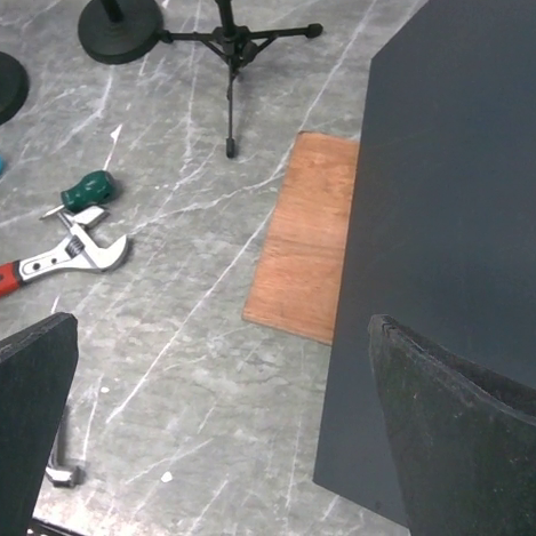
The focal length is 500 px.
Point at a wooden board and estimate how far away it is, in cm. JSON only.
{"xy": [292, 302], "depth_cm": 49.9}
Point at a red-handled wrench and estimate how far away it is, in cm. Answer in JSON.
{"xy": [77, 255], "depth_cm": 53.9}
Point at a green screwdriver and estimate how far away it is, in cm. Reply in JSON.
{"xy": [93, 192], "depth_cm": 54.4}
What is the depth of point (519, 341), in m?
0.26
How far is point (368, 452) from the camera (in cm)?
36.4
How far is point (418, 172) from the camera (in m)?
0.40
